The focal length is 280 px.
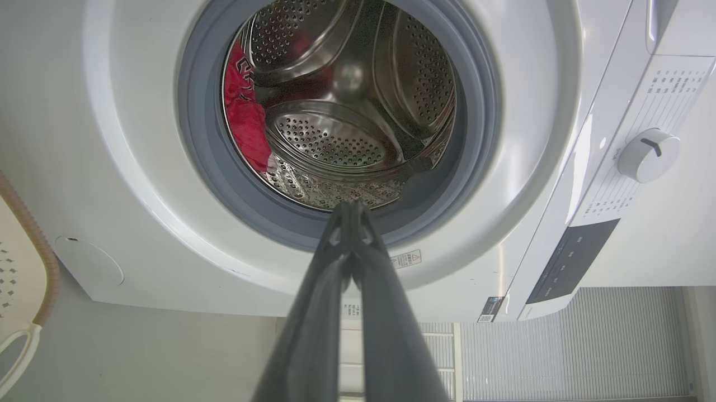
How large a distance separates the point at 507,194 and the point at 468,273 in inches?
4.96

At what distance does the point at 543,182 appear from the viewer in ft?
1.000

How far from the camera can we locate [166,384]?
2.260 feet

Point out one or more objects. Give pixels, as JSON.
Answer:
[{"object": "ribbed grey panel", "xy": [570, 341]}]

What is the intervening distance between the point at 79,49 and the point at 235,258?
0.295 meters

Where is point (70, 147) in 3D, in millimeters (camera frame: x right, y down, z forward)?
(-328, -53, 306)

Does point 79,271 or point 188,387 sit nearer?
point 79,271

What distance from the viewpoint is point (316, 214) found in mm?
440

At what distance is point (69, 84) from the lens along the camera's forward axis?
0.872ft

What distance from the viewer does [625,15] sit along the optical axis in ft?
0.709

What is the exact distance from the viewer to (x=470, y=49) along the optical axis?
0.819 ft

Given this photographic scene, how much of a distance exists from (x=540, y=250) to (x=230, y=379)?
114.2 cm

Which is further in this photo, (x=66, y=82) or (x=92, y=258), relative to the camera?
(x=92, y=258)

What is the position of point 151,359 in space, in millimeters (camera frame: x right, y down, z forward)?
(-493, 400, 648)

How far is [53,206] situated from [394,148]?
0.641m

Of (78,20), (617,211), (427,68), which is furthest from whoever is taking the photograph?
(427,68)

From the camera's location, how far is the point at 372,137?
2.319 ft

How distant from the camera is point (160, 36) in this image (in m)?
0.259
